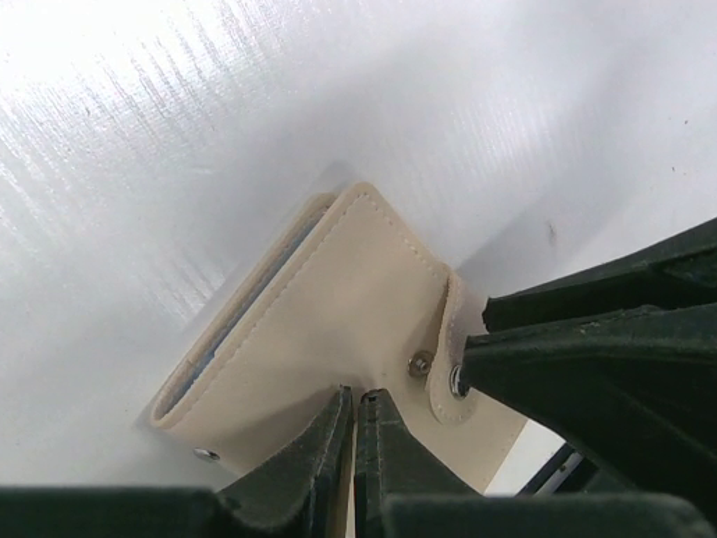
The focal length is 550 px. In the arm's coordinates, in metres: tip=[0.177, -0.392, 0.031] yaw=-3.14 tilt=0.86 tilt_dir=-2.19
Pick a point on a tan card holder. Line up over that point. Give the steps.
Tan card holder: pixel (348, 304)
Spot straight below the gripper: (334, 387)
Offset right in the picture ≈ -0.002 m
Offset up in the picture ≈ 0.027 m
Picture right, in the arm's axes = (cos(yaw), sin(yaw)) = (cos(-3.14), sin(-3.14)) = (-1.000, -0.002)
Picture up, in the arm's axes = (-sin(yaw), cos(yaw)) = (0.002, -1.000)
Move = offset right × picture right + offset up × picture up = -0.002 × (-1.000, -0.002) + 0.027 × (0.002, -1.000) = (0.002, -0.027) m
New position = tip + move = (0.177, -0.392) + (0.002, -0.027) = (0.179, -0.419) m
Length of the move = √(0.002² + (-0.027)²) = 0.027 m
Already lined up (within 0.02 m)? 0.027 ≥ 0.02, so no
